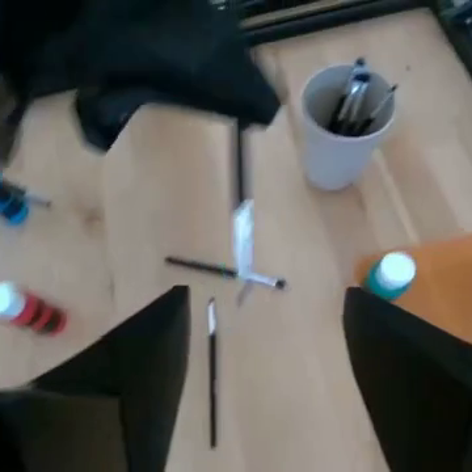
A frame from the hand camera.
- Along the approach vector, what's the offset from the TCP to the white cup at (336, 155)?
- 0.305 m from the fingertips.
